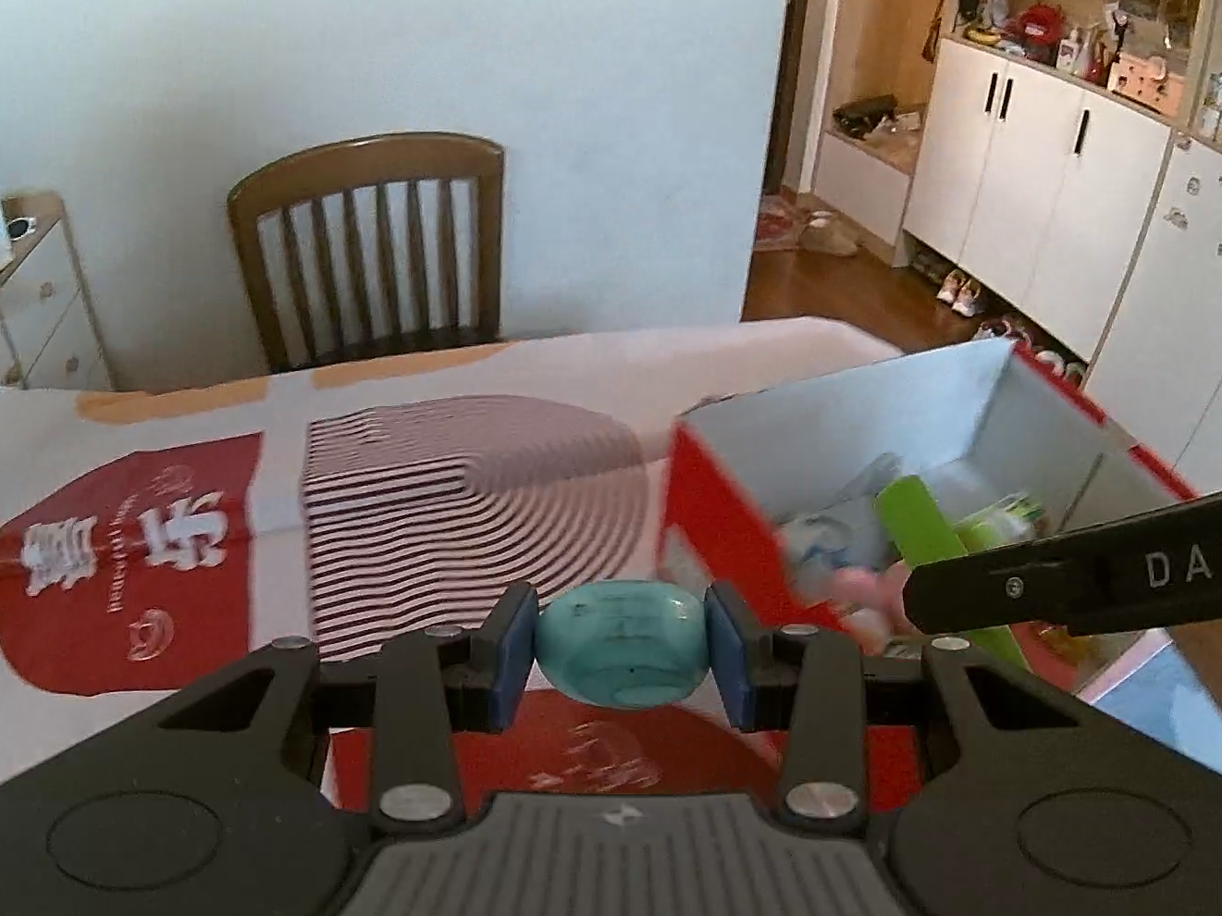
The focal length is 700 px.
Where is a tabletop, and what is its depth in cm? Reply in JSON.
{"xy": [164, 464], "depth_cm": 43.1}
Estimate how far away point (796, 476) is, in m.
0.41
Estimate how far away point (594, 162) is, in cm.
116.8
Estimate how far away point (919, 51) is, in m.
2.50
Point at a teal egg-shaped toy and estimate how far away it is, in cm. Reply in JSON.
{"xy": [622, 641], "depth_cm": 13.7}
